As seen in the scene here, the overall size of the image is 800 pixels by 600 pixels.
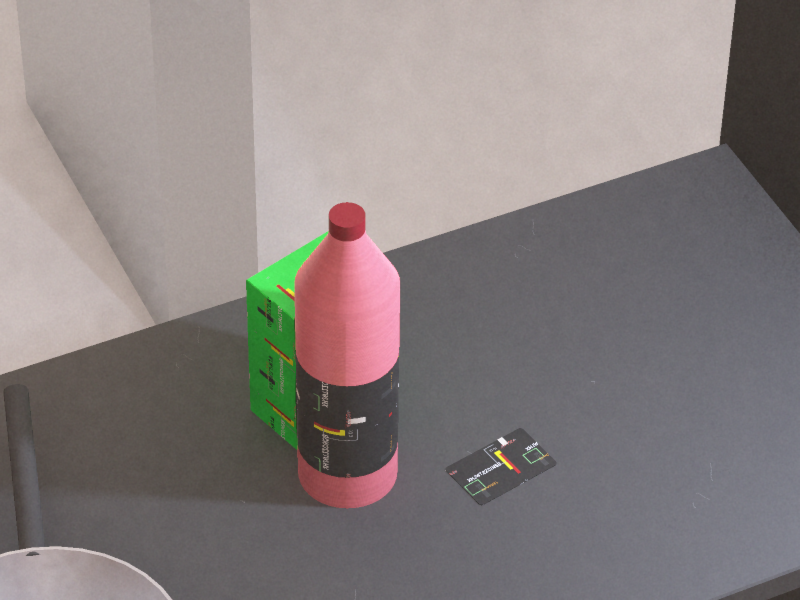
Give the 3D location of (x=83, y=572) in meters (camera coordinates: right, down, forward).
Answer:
(-0.267, 0.230, 2.558)

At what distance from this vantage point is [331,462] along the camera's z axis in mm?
2611

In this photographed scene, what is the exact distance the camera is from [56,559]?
8.390ft

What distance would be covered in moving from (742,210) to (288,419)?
0.531m

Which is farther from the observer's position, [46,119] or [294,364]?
[46,119]

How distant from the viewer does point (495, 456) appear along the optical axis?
269.5cm

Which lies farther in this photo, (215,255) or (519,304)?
(215,255)

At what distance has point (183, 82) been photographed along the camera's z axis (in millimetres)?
3775

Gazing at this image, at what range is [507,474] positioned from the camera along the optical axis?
2.679 m

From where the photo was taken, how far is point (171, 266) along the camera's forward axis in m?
3.983

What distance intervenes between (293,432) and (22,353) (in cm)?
146.5

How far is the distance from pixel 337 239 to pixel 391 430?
0.733ft

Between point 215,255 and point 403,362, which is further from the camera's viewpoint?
point 215,255

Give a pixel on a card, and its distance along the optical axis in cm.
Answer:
(500, 466), 268.6 cm

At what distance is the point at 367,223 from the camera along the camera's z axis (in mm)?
4278

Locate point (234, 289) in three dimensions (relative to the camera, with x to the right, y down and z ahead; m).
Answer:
(-0.222, -0.014, 4.065)

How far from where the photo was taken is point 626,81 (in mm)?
4502

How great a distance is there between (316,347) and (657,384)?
15.34 inches
